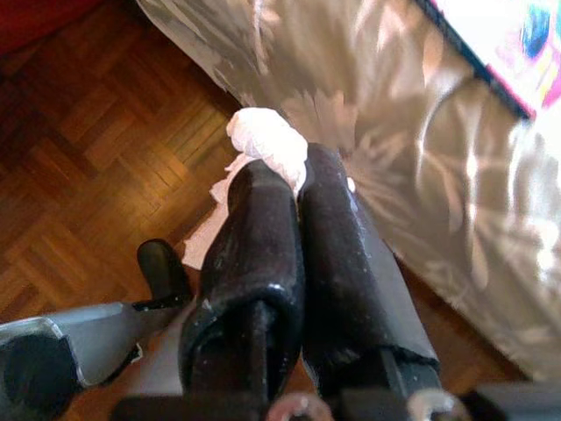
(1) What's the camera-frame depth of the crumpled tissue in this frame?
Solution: 7.9 centimeters
